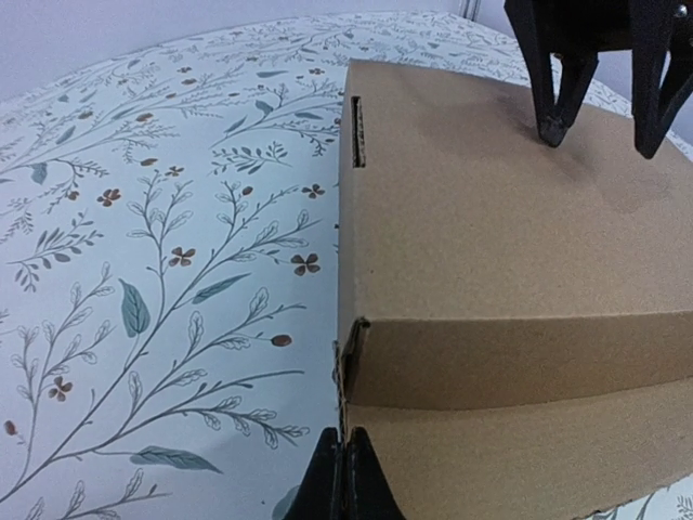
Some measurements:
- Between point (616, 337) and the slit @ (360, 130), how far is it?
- around 12 cm
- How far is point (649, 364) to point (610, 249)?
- around 6 cm
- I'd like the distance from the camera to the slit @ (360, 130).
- around 15 cm
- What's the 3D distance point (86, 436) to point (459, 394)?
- around 14 cm
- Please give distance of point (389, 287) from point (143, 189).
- around 18 cm
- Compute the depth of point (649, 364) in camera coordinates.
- around 11 cm
